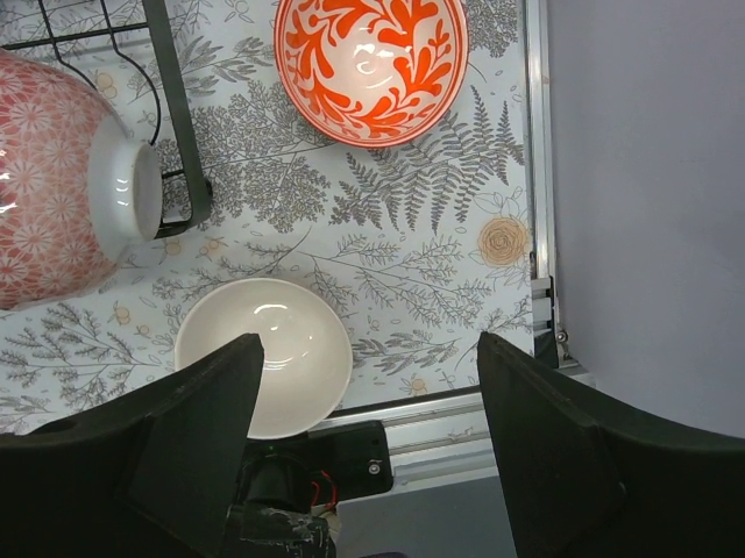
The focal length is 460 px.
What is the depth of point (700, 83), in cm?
23.2
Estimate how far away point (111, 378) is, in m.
0.362
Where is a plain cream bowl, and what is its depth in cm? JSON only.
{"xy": [293, 370], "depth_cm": 37.0}
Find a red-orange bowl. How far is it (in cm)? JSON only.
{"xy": [370, 64], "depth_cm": 30.9}
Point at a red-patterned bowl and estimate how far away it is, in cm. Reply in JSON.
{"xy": [52, 174], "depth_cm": 17.2}
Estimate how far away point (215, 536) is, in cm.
10.8
